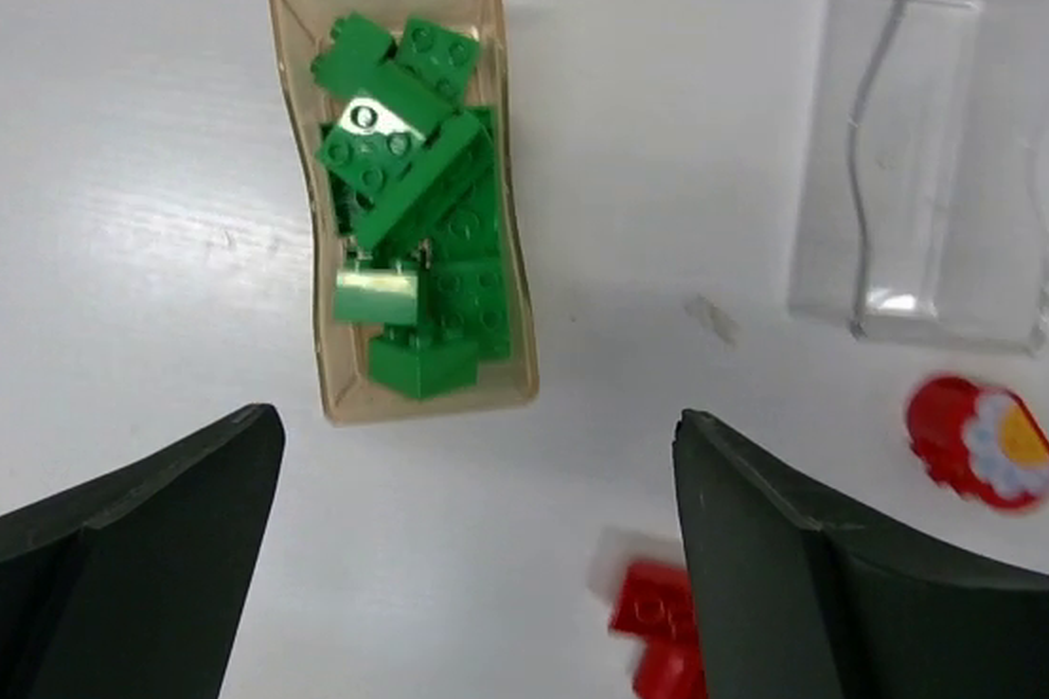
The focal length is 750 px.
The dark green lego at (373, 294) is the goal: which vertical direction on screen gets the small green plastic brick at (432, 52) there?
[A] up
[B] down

[B] down

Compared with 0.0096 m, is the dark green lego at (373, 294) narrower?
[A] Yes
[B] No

[B] No

